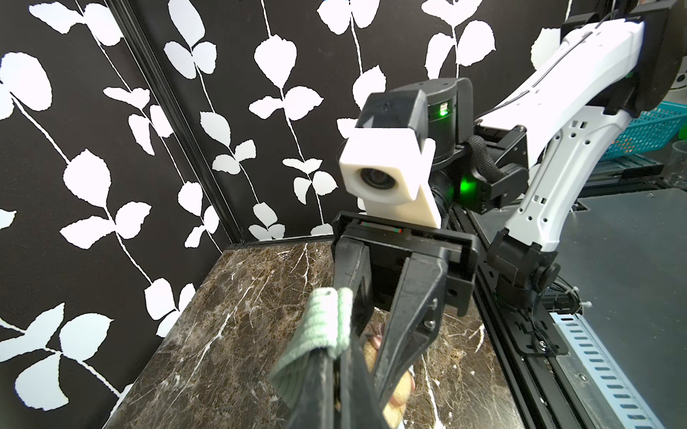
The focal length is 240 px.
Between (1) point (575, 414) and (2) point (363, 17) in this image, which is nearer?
(1) point (575, 414)

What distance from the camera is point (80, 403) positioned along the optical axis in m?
0.430

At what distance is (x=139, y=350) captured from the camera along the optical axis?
21.04 inches

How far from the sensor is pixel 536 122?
0.792 ft

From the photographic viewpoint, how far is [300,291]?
1.996 feet

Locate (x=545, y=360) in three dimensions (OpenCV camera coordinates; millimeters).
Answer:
(338, 233, 390)

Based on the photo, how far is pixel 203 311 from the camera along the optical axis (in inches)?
24.52

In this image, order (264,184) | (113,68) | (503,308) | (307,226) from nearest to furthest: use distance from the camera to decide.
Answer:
(503,308)
(113,68)
(264,184)
(307,226)

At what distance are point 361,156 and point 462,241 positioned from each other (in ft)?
0.281

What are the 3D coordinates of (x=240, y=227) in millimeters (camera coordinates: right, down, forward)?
(-354, 66, 883)

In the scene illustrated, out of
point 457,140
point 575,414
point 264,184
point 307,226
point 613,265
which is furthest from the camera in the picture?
point 307,226

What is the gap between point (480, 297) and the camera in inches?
19.44

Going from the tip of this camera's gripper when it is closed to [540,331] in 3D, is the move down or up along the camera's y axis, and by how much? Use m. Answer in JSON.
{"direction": "down", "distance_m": 0.135}

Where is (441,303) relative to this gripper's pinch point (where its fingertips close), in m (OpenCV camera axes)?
(0.064, 0.005, 0.054)

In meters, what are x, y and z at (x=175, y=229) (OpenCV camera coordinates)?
(-0.443, 0.056, 0.659)

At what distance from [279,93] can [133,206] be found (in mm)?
429

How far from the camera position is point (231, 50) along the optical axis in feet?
1.935

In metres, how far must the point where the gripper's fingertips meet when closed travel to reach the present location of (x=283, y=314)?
0.519

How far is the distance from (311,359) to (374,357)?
0.225 feet

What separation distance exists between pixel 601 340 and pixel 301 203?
72.2 centimetres

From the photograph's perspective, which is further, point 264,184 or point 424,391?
point 264,184

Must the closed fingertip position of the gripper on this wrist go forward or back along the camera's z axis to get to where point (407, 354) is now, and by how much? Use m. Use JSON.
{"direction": "forward", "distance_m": 0.047}

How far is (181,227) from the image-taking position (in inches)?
26.75

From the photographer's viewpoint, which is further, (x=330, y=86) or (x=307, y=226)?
(x=307, y=226)

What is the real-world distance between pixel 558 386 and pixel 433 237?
0.417m

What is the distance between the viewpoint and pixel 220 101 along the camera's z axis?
656 millimetres

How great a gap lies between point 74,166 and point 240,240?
49.4 cm
